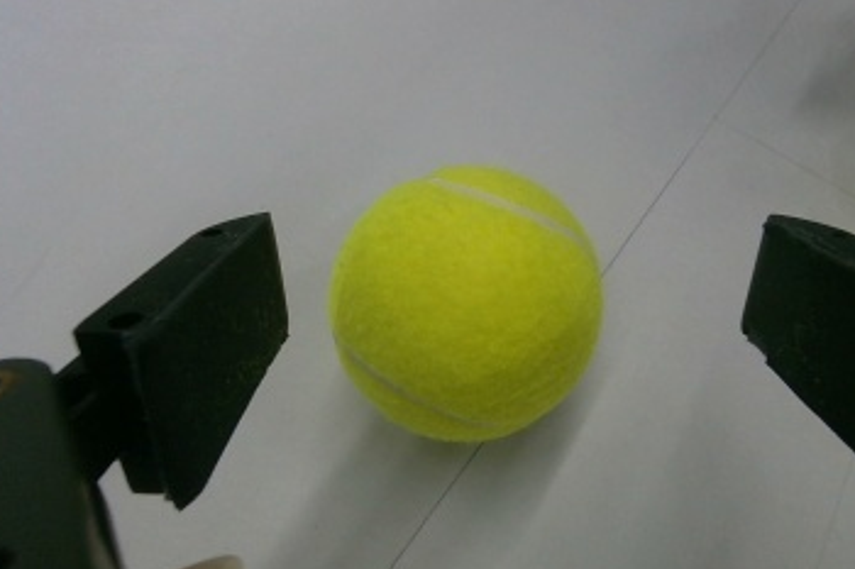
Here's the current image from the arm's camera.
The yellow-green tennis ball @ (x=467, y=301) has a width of 0.059 m.
